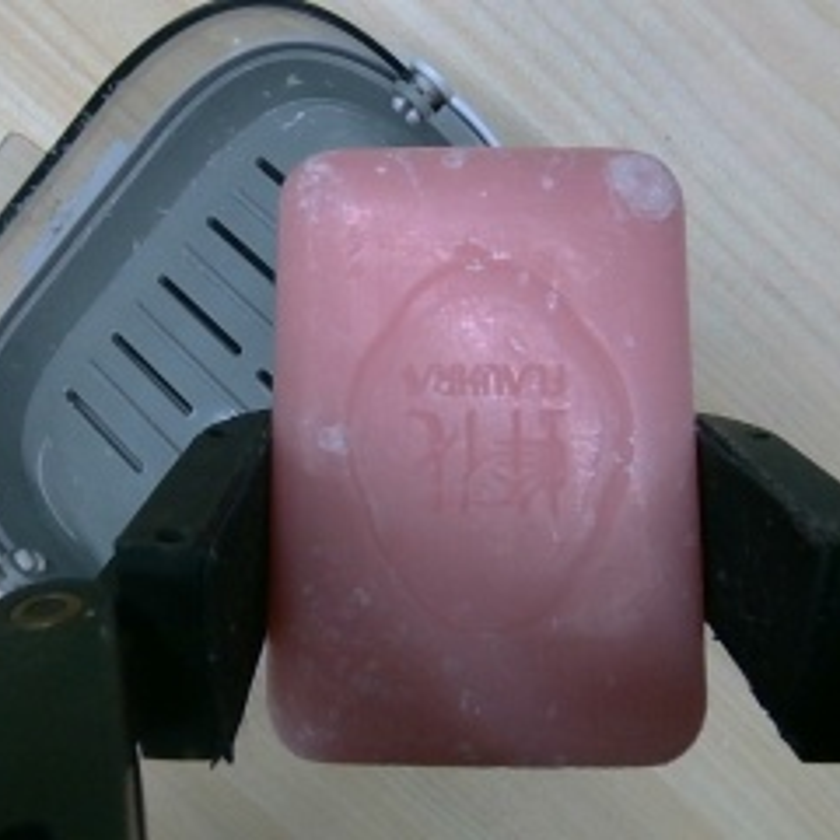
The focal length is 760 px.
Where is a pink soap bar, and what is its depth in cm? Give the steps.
Pixel: (491, 638)
Edge pixels: (486, 152), (486, 764)
Apparent size = 764 - 152 = 612 px
Physical size ≈ 7.1 cm
Depth = focal length * physical size / apparent size = 760 * 7.1 / 612 = 8.8 cm
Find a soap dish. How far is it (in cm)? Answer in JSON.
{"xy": [89, 344], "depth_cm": 16.7}
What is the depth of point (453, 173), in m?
0.091
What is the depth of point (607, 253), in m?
0.089
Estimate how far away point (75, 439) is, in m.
0.166
